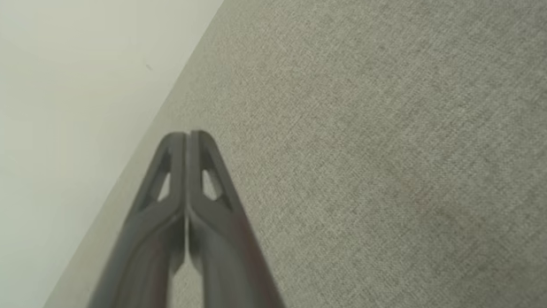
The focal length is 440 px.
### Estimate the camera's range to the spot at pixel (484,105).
Depth: 0.175 m.

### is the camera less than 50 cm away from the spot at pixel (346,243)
yes

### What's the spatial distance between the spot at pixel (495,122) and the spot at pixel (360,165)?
Looks like 0.059 m.

